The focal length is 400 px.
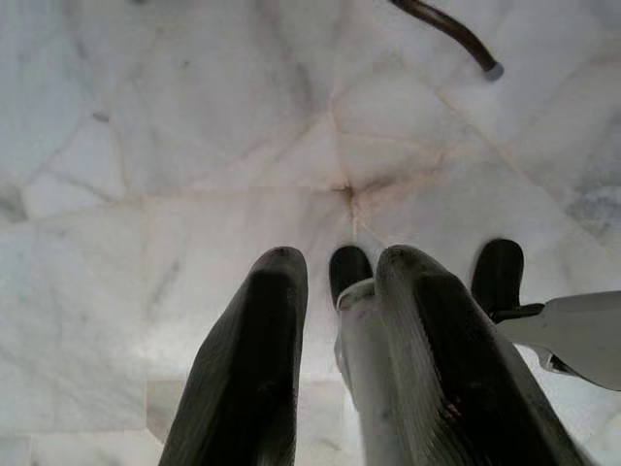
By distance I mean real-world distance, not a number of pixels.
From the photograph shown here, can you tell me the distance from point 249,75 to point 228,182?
0.188 metres

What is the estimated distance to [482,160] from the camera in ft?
2.118

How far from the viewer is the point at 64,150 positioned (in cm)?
70.5

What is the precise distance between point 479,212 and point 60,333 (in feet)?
2.496

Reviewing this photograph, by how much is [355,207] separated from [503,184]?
243 mm

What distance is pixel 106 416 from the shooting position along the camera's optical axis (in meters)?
0.693

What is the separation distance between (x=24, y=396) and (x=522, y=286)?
2.919ft

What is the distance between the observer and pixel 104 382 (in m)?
0.694

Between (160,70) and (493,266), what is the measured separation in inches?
25.86

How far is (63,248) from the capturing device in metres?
0.703

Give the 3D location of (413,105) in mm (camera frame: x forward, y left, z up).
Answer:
(656, -166, 213)

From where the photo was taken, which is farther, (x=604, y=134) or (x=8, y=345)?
(x=8, y=345)

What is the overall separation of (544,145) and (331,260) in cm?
39.7

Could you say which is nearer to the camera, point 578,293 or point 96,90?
point 578,293

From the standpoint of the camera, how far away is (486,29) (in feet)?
2.126

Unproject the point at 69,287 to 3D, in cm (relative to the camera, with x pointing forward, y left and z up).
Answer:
(70.2, 43.9, -9.9)

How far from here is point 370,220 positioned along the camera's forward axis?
65.7cm

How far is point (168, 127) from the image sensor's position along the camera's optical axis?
2.257ft

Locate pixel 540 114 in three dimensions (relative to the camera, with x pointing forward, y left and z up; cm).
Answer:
(64.1, -37.2, 19.5)

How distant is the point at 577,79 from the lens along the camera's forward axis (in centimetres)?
63.8
